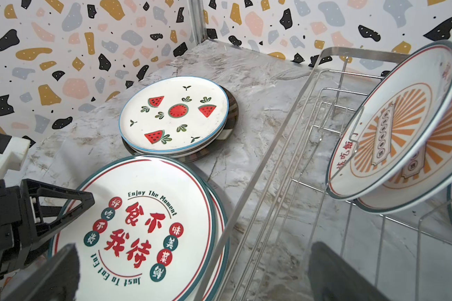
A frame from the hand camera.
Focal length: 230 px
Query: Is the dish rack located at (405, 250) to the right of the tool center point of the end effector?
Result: Yes.
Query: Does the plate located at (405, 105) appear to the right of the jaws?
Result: Yes.
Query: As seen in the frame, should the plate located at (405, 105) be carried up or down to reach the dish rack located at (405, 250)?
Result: down
